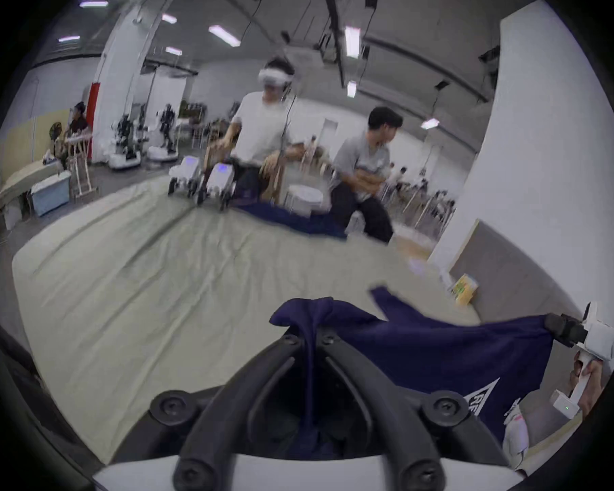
the surface at (397, 242) or the surface at (207, 368) in front: The surface at (207, 368)
the surface at (205, 309) to the surface at (188, 259) straight line: 0.182 meters
viewer distance to the surface at (205, 309): 0.373 meters
the surface at (344, 125) camera range: 7.112 meters
the surface at (188, 259) camera depth: 0.477 meters
the surface at (344, 125) ↔ the surface at (207, 368) distance: 8.842 meters
nearer to lens (the surface at (320, 221) / the surface at (244, 167)): The surface at (320, 221)
Euclidean distance the surface at (320, 221) to the surface at (397, 242): 2.018 meters
